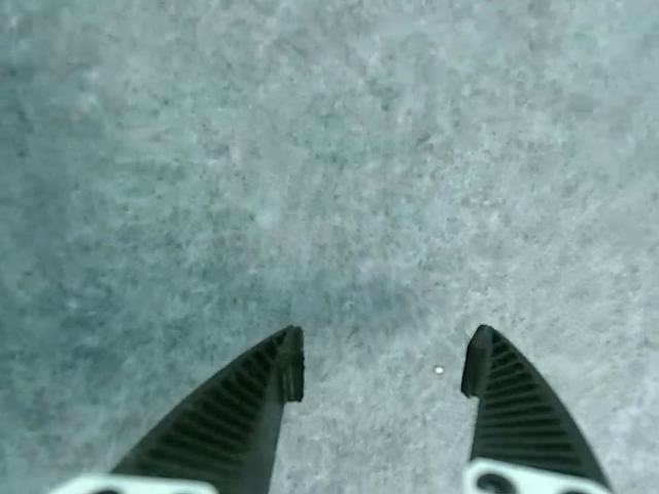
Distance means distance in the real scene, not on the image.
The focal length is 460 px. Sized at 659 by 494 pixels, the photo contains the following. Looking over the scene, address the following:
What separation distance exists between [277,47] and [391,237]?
0.222 feet

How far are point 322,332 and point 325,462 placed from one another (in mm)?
40

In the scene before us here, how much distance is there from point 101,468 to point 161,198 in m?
0.082

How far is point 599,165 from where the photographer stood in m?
0.150

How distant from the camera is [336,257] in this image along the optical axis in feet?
0.468

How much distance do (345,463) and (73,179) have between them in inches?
4.64

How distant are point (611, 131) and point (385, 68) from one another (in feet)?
0.249

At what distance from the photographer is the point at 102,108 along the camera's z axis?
0.137 m

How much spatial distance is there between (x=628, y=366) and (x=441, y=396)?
6.3 cm

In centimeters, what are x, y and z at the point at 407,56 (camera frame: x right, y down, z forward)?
(2.1, -6.0, 14.5)

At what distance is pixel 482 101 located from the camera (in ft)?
0.482

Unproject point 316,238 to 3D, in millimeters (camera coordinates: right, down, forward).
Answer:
(-7, -3, 142)

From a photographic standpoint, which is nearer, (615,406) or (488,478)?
(488,478)

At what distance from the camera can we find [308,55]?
143mm

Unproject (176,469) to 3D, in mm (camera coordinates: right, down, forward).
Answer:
(-27, 37, 78)

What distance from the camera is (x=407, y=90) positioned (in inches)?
5.70

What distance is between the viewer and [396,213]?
144 mm

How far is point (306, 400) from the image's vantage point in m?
0.143

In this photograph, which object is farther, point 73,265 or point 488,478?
point 73,265

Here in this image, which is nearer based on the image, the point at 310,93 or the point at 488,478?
the point at 488,478

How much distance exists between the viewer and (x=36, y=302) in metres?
0.136
